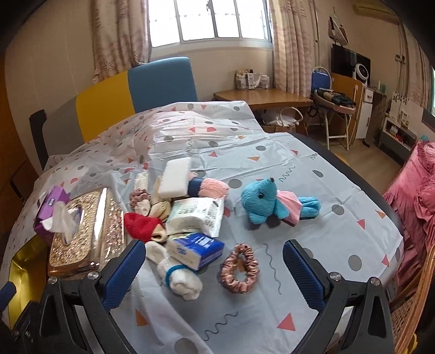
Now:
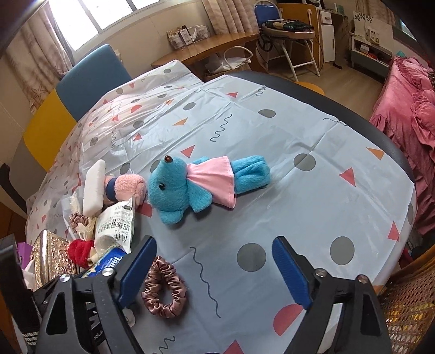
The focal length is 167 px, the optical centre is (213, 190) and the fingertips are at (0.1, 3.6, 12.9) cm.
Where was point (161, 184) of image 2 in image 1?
[261, 194]
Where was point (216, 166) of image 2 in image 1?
[291, 196]
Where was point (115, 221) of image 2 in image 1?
[206, 210]
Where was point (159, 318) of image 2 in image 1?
[226, 293]
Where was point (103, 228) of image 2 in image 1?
[188, 211]
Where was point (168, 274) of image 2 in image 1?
[250, 256]
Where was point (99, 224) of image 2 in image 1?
[177, 207]
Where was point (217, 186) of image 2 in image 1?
[292, 208]
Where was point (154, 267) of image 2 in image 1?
[242, 249]
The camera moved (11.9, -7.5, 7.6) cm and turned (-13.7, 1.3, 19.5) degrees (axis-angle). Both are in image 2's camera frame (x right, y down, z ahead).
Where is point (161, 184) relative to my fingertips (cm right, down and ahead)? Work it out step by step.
Match in image 1: (261, 194)
Lens distortion: small
With the camera's turn undone = (261, 194) rotated by (13.7, -1.3, -19.5) degrees = (250, 138)
Disparity in x = 250 − 161 = 89 px
Pixels from centre = 250 − 213 = 37 px
Depth = (focal length × move right − pixels from centre × move ahead) ÷ disparity = (167 × 11.9 − 37 × 7.6) ÷ 89 = (1987.3 − 281.2) ÷ 89 = 1706.1 ÷ 89 = 19.2 cm
Right of the camera ≈ -6.2 cm
Down from the camera ≈ -0.7 cm
From the fingertips = (right, down, depth) − fingertips = (-6.2, -0.7, 19.2) − (0.1, 3.6, 12.9) = (-6.3, -4.3, 6.3) cm
Between the fingers? no
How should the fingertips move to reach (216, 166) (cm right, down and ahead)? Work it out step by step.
Match in image 1: (291, 196)
Lens distortion: too large to triangulate
Depth ≈ 20.1 cm
Right of the camera = (x − centre x) × depth ÷ focal length = (216 − 213) × 20.1 ÷ 167 = 0.4 cm
Down from the camera = (y − centre y) × depth ÷ focal length = (166 − 190) × 20.1 ÷ 167 = -2.9 cm
From the fingertips = (right, down, depth) − fingertips = (0.4, -2.9, 20.1) − (0.1, 3.6, 12.9) = (0.3, -6.5, 7.2) cm
Between the fingers? no
